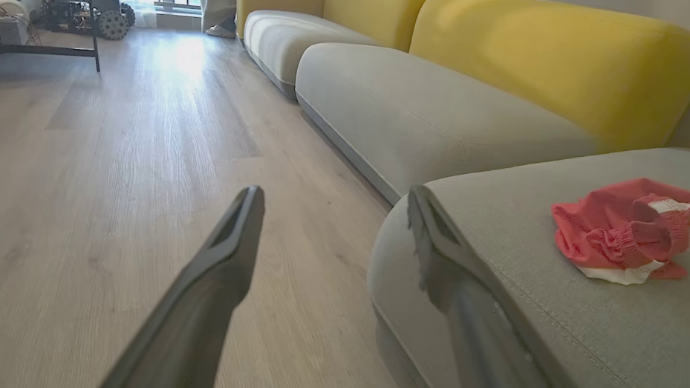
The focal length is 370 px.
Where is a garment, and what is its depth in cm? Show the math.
Position in the image: (639, 221)
Edges: (626, 181), (640, 283)
Size in pixels = sqrt((640 - 626)^2 + (283 - 181)^2) = 103 px
True size ≈ 12.2 cm
Distance from the camera = focal length * true size / size in pixels = 370 * 12.2 / 103 = 43.8 cm
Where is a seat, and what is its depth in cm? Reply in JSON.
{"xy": [283, 33], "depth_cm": 194.8}
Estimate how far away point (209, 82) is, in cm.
203.9
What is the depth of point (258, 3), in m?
2.761
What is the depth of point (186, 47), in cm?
275.2
